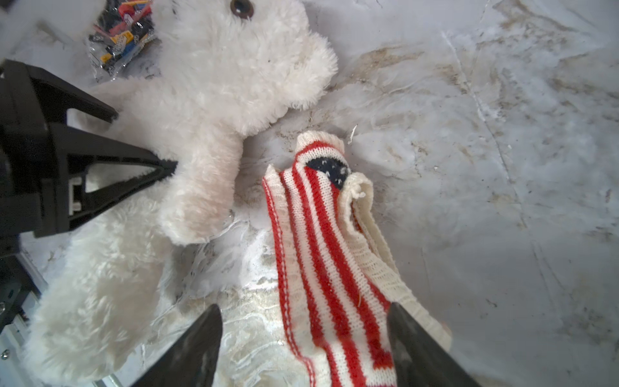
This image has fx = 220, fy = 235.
Query: Is the gap between the camera and the spot at pixel (x=329, y=269) smaller than 6 cm? (Y/N)
Result: N
Query: Estimate the true distance between the spot at pixel (x=321, y=273) and the spot at pixel (x=545, y=54). A rough figure will do. Tell me briefly.
Result: Best guess: 24 cm.
Query: What is the depth value of the teddy bear near (x=207, y=94)? A rough figure will do. Answer in a sentence.
Result: Its depth is about 17 cm.
Query: Say the depth of the sweater near (x=321, y=241). A rough figure will do. Tell me briefly.
Result: Maybe 14 cm.
Query: For my depth test, please say which of the spot at pixel (x=321, y=273) and the spot at pixel (x=394, y=254) is the farther object. Answer in a sentence.
Result: I'd go with the spot at pixel (x=394, y=254).
Query: Can you tell how far the spot at pixel (x=106, y=279) is from the camera? A rough figure will do. Tell me briefly.
Result: Around 16 cm.
